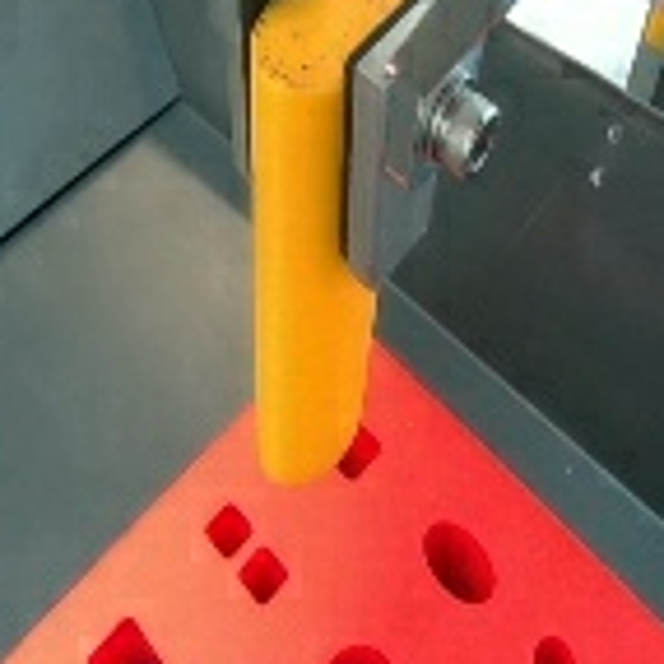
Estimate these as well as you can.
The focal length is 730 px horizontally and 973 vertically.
> Please compare the peg at 313,285 and the spot at pixel 215,234 and say which is nearer to the camera.
A. the peg at 313,285
B. the spot at pixel 215,234
A.
> Compute the depth of the spot at pixel 6,118 in camera coordinates.
A. 4.8 in
B. 19.9 in
C. 9.8 in
D. 40.4 in
B.
> Need the farther of the spot at pixel 638,271 and the spot at pixel 104,16 from the camera.
A. the spot at pixel 104,16
B. the spot at pixel 638,271
A.
> Now find how far the peg at 313,285 is from the spot at pixel 499,48.
A. 11.6 in
B. 17.8 in
C. 7.5 in
A.
> is the spot at pixel 480,81 behind the spot at pixel 211,322 depth-wise
A. Yes
B. No
B.
